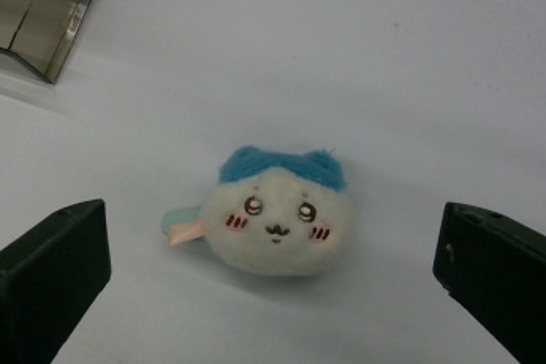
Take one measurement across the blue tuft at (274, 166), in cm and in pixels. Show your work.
True size ≈ 4.8 cm
Opposite edges: (225, 163), (341, 171)
Apparent size = √((341 − 225)² + (171 − 163)²) = 116 px
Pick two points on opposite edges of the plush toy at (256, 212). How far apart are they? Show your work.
True size ≈ 4.9 cm
Opposite edges: (253, 272), (261, 150)
Apparent size = √((261 − 253)² + (272 − 150)²) = 122 px
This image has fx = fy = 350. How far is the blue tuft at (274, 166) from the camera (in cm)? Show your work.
Distance from the camera = focal length × true size / apparent size = 350 × 4.8 / 116 = 14.5 cm
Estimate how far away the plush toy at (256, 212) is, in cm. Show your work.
Distance from the camera = focal length × true size / apparent size = 350 × 4.9 / 122 = 14.1 cm
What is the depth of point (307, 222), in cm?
13.1
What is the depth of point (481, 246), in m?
0.075
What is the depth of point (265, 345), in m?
0.154
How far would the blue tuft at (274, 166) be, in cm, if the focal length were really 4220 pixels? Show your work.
Distance from the camera = focal length × true size / apparent size = 4220 × 4.8 / 116 = 174.6 cm
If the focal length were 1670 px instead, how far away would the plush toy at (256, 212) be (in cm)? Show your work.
Distance from the camera = focal length × true size / apparent size = 1670 × 4.9 / 122 = 67.1 cm
